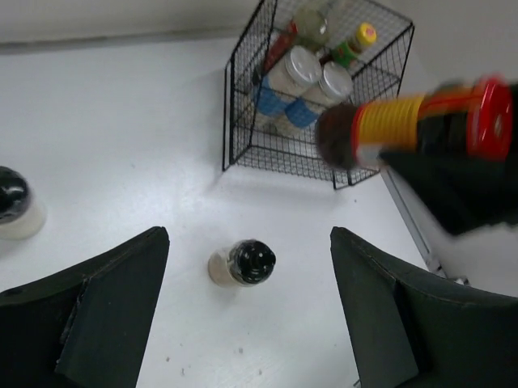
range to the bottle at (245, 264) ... 40.0 cm
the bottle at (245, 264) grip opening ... 6.0 cm
